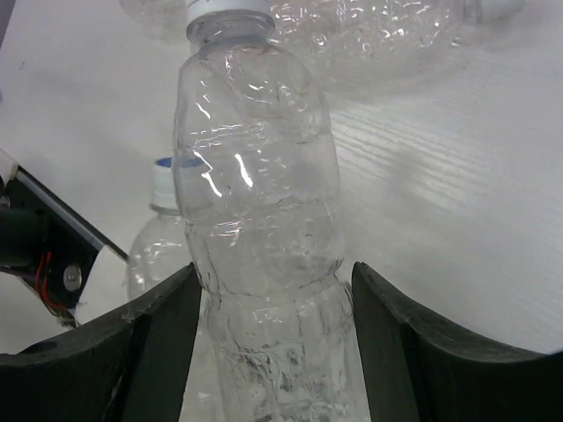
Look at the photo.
please estimate depth for the spot at x=258, y=229
(in centimetres)
Answer:
12.5 centimeters.
Estimate depth: the spot at x=186, y=358. (in centimetres)
Answer:
12.6 centimeters.
Tell me if the spot at x=483, y=72 is beyond 50 centimeters from the camera.
Answer:
Nope.
What is the depth value of the spot at x=533, y=209 (centimetres)?
Answer:
21.6 centimeters.
The spot at x=344, y=77 nearer to the lens than the spot at x=127, y=118?
Answer:
Yep.
